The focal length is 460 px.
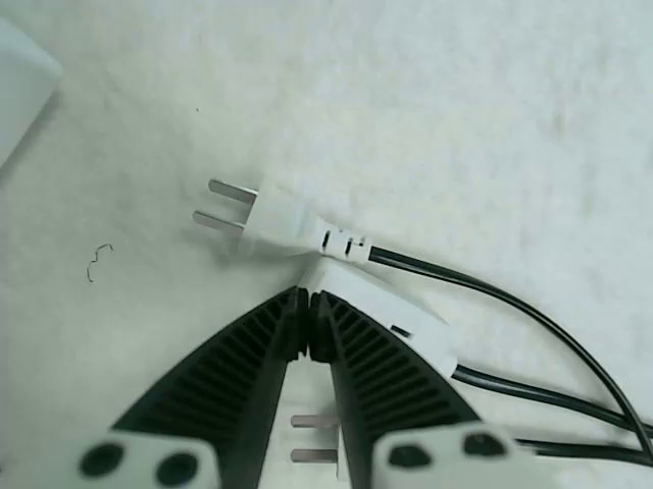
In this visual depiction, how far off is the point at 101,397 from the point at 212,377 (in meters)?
0.088

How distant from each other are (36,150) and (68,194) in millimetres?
17

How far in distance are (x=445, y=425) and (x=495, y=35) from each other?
0.418 feet

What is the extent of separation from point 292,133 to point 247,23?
37 mm

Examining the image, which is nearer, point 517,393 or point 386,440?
point 386,440

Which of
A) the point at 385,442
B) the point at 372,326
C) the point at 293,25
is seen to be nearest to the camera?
the point at 385,442

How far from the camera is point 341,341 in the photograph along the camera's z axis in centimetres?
10.9

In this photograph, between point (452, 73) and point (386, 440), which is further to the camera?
point (452, 73)

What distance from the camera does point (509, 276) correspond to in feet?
0.527

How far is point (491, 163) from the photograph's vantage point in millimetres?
156

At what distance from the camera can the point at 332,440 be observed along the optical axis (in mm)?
163

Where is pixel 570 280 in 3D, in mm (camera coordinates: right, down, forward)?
(82, 13, 161)

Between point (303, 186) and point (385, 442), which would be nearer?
point (385, 442)

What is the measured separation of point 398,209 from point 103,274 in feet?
0.334

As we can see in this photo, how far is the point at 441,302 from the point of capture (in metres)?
0.161

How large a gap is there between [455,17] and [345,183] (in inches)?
2.55

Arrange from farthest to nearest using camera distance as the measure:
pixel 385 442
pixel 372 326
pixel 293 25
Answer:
pixel 293 25 > pixel 372 326 > pixel 385 442

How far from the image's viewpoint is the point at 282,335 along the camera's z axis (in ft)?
0.373

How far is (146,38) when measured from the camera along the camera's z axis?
0.148 m

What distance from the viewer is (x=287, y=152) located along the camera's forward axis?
0.154 meters

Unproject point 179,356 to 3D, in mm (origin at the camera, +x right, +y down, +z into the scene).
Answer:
(-54, 39, 160)

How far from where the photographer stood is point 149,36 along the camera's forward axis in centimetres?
14.8

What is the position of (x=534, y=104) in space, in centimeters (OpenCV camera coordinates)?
(6.7, -4.7, 15.5)
